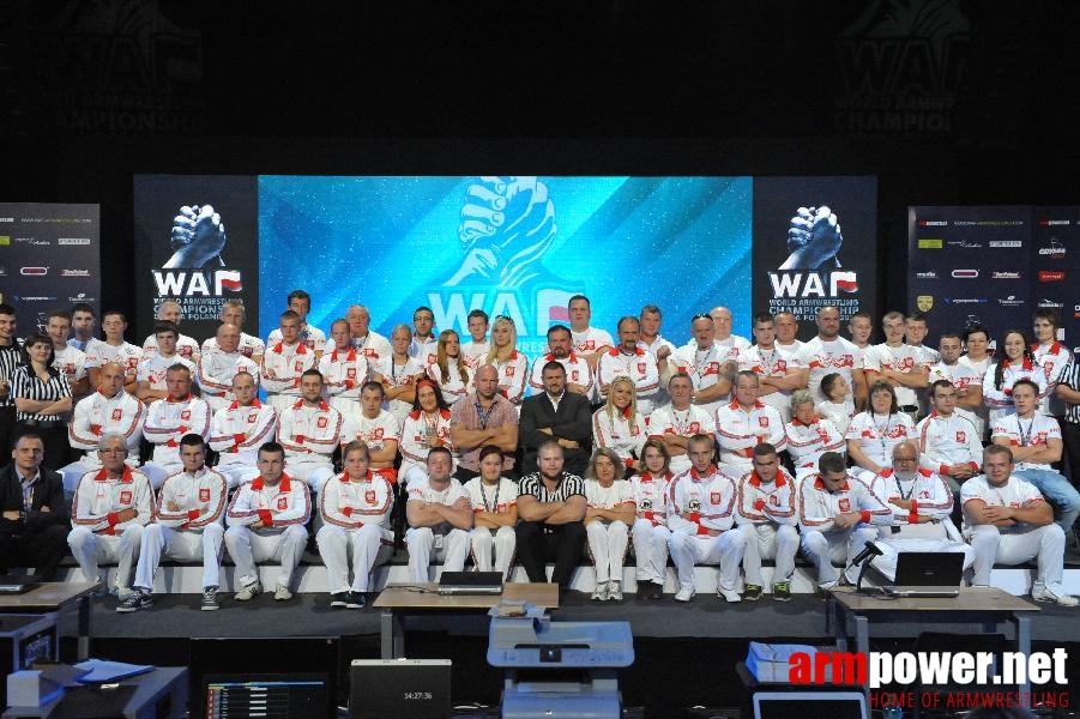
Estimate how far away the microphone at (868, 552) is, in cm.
646.9
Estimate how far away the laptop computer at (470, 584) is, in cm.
619.7
